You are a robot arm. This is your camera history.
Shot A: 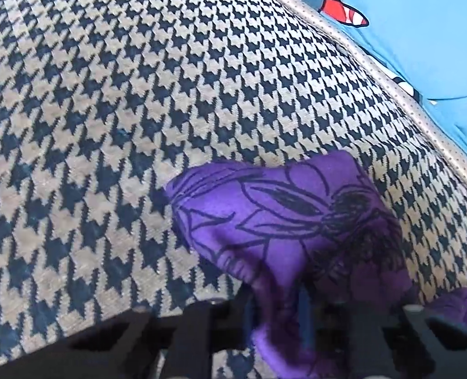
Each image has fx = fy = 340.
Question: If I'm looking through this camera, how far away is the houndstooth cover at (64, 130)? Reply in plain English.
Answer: Measured from the camera, the houndstooth cover at (64, 130) is 185 millimeters away.

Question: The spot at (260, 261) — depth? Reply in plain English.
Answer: The camera depth at the spot at (260, 261) is 148 millimeters.

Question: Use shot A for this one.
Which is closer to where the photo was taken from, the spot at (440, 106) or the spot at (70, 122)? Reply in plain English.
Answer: Comparing the spot at (440, 106) with the spot at (70, 122), the nearer to the camera is the spot at (70, 122).

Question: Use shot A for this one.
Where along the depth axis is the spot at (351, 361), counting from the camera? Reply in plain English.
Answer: Relative to the camera, the spot at (351, 361) sits at a depth of 63 millimeters.

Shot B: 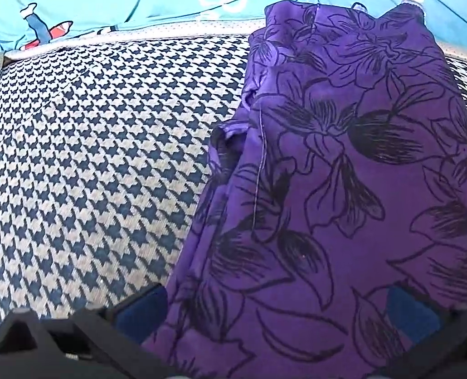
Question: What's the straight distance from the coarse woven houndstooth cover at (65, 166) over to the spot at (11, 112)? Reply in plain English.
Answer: Taking depth into account, the coarse woven houndstooth cover at (65, 166) and the spot at (11, 112) are 199 millimeters apart.

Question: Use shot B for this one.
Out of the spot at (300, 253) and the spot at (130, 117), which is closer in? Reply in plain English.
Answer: Comparing the spot at (300, 253) with the spot at (130, 117), the nearer to the camera is the spot at (300, 253).

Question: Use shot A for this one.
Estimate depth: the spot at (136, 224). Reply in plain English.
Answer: The camera's distance to the spot at (136, 224) comes out to 175 millimeters.

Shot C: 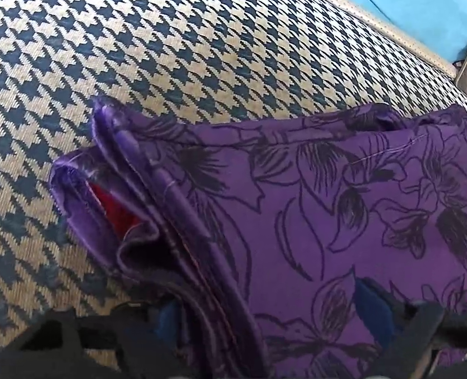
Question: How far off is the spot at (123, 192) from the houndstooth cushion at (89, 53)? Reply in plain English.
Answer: The houndstooth cushion at (89, 53) and the spot at (123, 192) sit about 132 millimeters from each other.

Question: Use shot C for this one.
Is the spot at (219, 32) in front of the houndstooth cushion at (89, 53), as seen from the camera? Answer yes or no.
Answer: no

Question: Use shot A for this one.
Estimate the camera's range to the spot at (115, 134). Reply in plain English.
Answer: The camera depth at the spot at (115, 134) is 197 millimeters.

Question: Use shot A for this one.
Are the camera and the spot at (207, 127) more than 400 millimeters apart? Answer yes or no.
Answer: no

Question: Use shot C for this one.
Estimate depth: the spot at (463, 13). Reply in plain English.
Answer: The spot at (463, 13) sits 436 millimeters from the camera.

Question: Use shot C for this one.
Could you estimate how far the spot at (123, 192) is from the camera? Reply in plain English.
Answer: The spot at (123, 192) lies at roughly 137 millimeters from the camera.

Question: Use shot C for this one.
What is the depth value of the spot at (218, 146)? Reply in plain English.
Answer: In camera coordinates, the spot at (218, 146) has a depth of 199 millimeters.

